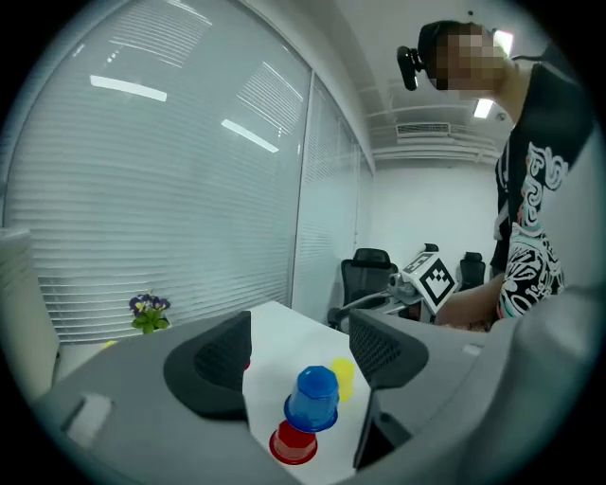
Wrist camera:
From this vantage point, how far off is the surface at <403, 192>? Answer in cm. 227.2 cm.
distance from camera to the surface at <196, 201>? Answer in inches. 14.2 in.
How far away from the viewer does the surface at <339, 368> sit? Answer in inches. 8.3 in.
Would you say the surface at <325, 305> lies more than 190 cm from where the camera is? No.
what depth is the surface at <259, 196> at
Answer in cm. 54.7 cm.
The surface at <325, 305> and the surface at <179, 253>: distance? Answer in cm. 112.4 cm.
